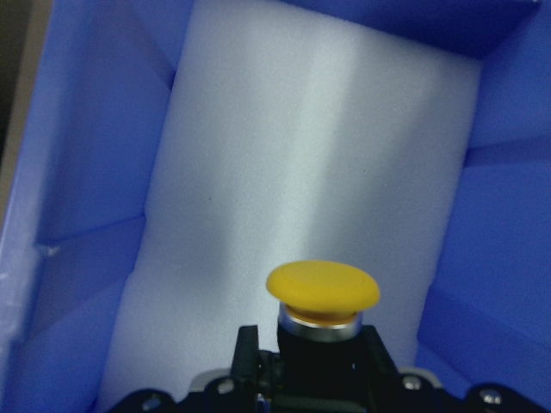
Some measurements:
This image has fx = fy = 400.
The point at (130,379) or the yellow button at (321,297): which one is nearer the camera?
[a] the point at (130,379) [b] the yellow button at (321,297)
[b]
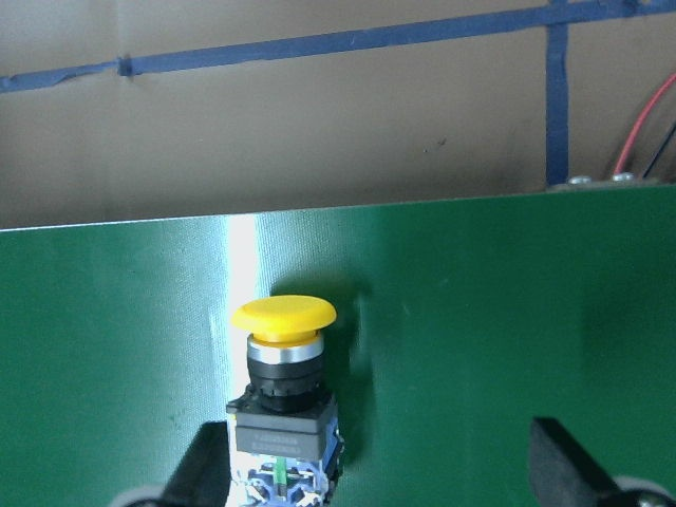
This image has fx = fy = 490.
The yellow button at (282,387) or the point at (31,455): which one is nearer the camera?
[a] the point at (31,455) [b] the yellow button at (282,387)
[b]
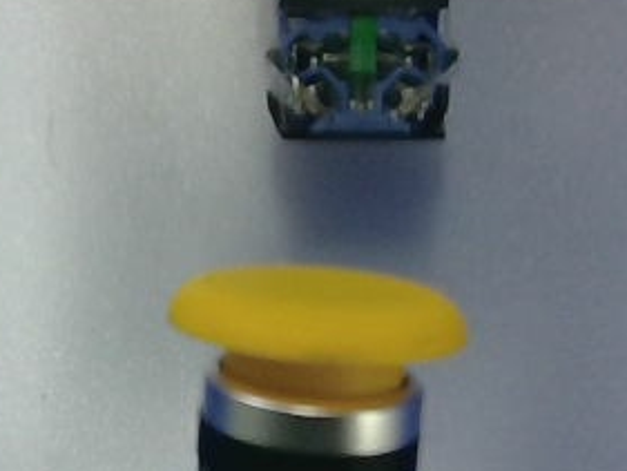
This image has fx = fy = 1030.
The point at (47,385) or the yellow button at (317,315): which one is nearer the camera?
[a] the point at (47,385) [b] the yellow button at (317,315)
[b]
